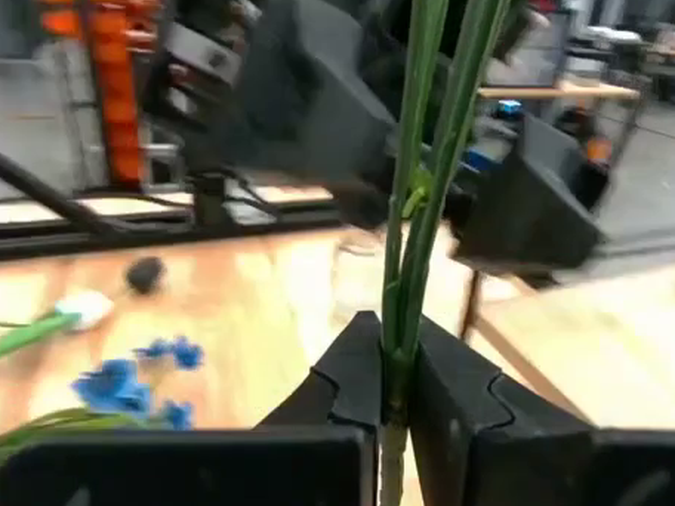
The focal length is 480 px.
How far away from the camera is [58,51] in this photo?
7.044 feet

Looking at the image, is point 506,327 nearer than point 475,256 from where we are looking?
No

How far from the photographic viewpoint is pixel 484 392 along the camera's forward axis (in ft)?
0.222

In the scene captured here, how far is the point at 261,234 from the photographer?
0.679 m

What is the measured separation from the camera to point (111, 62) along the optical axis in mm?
2165

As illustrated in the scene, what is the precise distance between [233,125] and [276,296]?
399mm

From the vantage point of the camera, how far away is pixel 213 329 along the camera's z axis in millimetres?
491

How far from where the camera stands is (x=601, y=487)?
0.119 feet

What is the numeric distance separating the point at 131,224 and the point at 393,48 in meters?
0.538

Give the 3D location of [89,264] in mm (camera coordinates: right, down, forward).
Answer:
(-304, 14, 589)

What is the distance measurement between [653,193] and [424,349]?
3776mm

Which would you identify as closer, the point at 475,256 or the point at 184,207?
the point at 475,256

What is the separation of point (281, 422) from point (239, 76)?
0.419ft

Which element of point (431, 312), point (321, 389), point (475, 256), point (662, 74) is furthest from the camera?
point (662, 74)

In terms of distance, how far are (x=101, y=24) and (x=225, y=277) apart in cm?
205.0

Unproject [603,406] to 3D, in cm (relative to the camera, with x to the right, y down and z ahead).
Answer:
(12.2, 7.0, 21.8)

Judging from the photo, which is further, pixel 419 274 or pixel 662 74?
pixel 662 74

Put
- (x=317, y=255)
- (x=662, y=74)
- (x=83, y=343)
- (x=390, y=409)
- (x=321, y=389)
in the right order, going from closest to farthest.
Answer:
1. (x=321, y=389)
2. (x=390, y=409)
3. (x=83, y=343)
4. (x=317, y=255)
5. (x=662, y=74)

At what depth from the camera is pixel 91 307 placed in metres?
0.479

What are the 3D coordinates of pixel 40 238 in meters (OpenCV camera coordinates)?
(-0.371, -0.018, 0.601)

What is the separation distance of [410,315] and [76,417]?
32.1cm

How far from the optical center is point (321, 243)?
0.667 meters

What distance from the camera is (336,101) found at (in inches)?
6.27
